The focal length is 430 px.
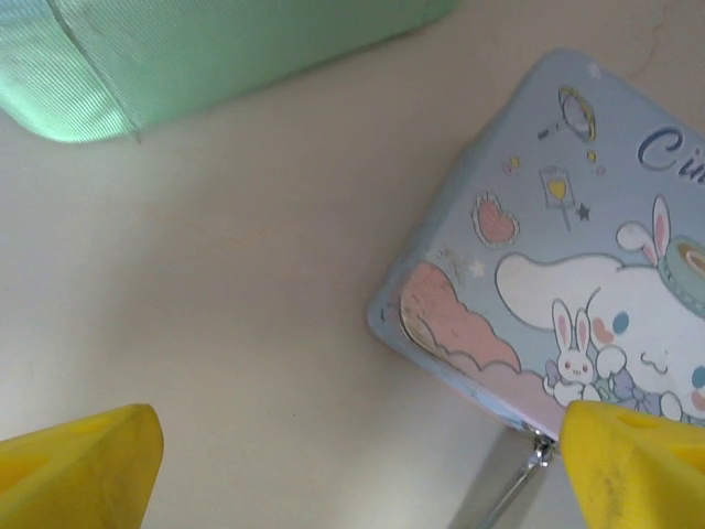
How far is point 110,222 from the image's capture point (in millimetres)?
200

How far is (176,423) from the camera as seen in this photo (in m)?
0.19

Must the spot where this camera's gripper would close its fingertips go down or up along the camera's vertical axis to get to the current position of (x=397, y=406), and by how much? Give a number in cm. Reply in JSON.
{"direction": "down", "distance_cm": 3.3}

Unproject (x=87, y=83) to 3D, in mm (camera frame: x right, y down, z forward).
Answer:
(-97, -66, 157)

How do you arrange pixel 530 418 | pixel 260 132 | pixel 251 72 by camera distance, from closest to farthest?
pixel 530 418 → pixel 251 72 → pixel 260 132

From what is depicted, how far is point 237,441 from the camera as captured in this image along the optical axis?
0.19 m

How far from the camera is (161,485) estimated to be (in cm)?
18.6

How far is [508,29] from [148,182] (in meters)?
0.22

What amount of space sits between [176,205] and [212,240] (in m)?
0.02

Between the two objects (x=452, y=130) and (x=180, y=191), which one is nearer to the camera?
(x=180, y=191)

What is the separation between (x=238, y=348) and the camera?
0.20 metres

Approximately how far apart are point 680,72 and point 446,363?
0.27 metres

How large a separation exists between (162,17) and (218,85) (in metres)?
0.05

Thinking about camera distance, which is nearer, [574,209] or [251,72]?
[574,209]

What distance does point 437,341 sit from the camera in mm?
138

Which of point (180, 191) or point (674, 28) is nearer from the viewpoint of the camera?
point (180, 191)

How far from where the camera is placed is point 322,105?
0.23m

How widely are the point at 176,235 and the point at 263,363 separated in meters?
0.07

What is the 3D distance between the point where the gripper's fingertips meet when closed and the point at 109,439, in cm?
4.8

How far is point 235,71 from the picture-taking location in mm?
188

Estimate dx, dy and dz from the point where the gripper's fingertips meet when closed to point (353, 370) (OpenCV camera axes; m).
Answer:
(-0.002, 0.016, 0.114)

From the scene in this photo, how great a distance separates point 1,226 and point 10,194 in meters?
0.01

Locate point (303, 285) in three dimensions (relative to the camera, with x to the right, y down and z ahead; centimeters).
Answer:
(-2.4, 1.1, 20.9)

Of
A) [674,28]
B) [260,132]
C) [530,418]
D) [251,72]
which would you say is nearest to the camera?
[530,418]

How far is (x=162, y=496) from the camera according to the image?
185 millimetres

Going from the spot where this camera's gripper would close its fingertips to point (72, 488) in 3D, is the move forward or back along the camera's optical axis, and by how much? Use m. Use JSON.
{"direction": "back", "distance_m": 0.027}

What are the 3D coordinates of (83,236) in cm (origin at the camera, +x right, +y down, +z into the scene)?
(-12.4, -1.3, 19.7)
